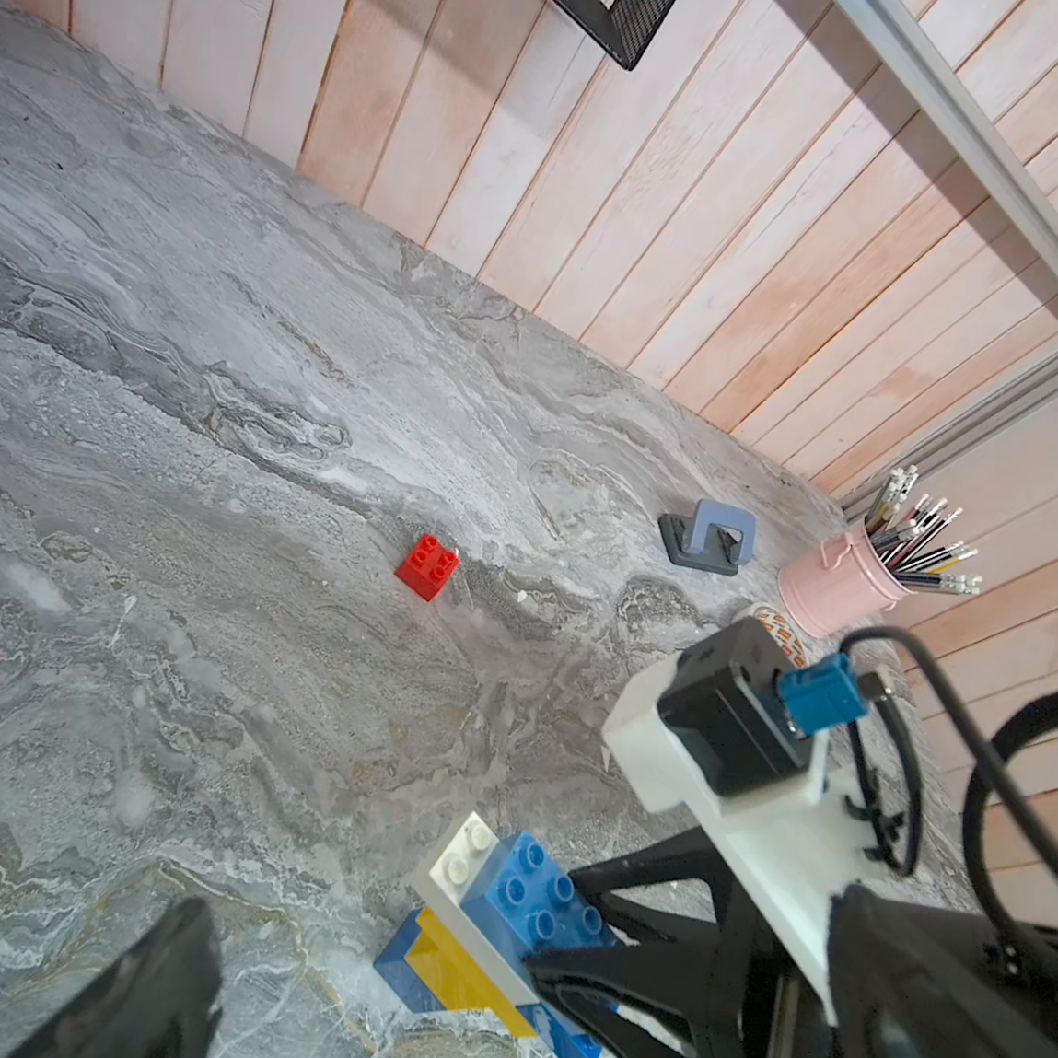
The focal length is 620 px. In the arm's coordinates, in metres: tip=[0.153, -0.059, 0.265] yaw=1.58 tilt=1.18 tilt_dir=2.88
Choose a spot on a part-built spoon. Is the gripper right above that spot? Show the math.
Part-built spoon: at (523, 893)
Where the gripper would land: (204, 1004)
Offset right in the image ~ 0.076 m
Offset up in the image ~ 0.028 m
Image right, in the arm's axes = (cos(yaw), sin(yaw)) = (cos(1.58), sin(1.58)) = (-0.009, 1.000)
Image up, in the arm's axes = (-sin(yaw), cos(yaw)) = (-1.000, -0.009)
Move = offset right * image right + offset up * image up = 0.076 * (-0.009, 1.000) + 0.028 * (-1.000, -0.009) = (-0.029, 0.076) m
New position = tip + move = (0.153, -0.059) + (-0.029, 0.076) = (0.124, 0.017) m
Length of the move = sqrt((-0.029)**2 + 0.076**2) = 0.081 m
Lined up (within 0.02 m)? 0.081 >= 0.02, so no
